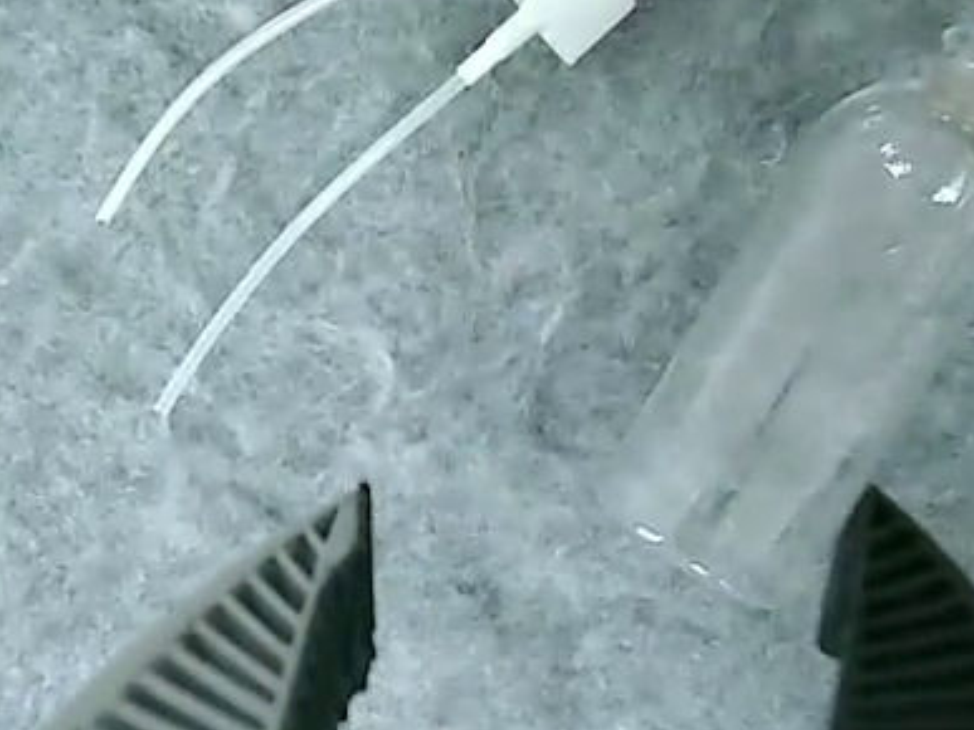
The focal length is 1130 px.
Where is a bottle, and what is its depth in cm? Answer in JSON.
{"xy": [826, 331], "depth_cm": 22.2}
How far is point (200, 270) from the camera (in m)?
0.237
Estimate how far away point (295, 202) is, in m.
0.232
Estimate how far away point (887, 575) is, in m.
0.112
